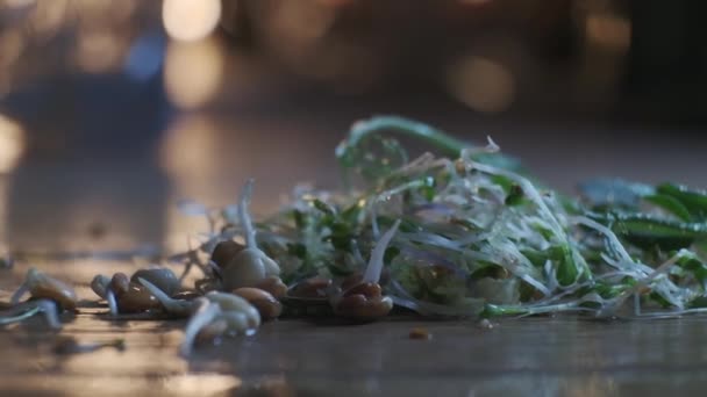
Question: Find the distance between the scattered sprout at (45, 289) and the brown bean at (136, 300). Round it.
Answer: 1cm

